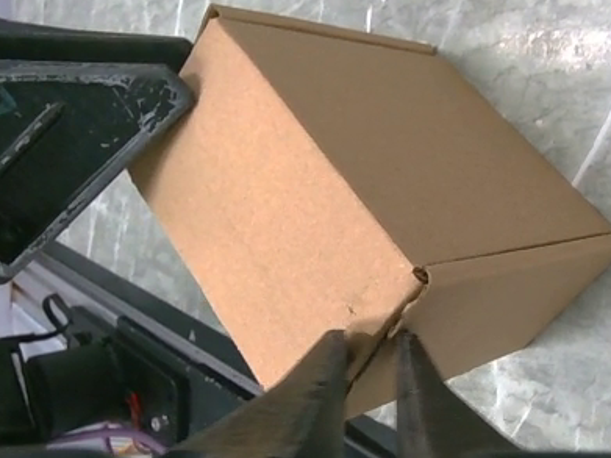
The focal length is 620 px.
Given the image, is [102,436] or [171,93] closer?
[171,93]

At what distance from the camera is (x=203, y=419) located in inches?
16.77

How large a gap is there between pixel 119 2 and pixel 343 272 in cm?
39.2

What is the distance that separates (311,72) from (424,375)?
0.11 meters

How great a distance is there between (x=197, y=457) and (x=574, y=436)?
0.18m

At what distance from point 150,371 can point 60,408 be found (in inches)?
2.60

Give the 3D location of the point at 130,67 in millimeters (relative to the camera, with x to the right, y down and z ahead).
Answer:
(-49, -45, 187)

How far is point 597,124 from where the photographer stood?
0.650 ft

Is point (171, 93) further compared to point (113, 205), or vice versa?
point (113, 205)

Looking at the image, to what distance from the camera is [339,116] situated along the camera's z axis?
171 millimetres

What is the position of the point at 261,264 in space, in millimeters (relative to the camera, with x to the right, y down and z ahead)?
(-11, 10, 166)

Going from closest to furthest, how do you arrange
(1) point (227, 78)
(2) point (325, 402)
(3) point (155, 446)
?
(2) point (325, 402) < (1) point (227, 78) < (3) point (155, 446)

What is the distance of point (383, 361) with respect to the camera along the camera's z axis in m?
0.15

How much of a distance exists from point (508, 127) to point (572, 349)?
0.08 m

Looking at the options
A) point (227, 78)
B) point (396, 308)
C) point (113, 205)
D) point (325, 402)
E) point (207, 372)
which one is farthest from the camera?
point (113, 205)

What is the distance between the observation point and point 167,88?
18.7 centimetres

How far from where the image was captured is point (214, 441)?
8.3cm

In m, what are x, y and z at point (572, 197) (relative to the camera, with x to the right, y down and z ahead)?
(0.090, -0.011, 0.198)

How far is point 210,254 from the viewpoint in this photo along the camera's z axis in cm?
18.1

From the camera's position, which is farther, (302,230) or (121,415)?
(121,415)

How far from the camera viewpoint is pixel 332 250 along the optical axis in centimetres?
14.9

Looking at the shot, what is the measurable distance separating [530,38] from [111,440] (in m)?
0.43

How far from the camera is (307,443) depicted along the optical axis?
0.268 feet
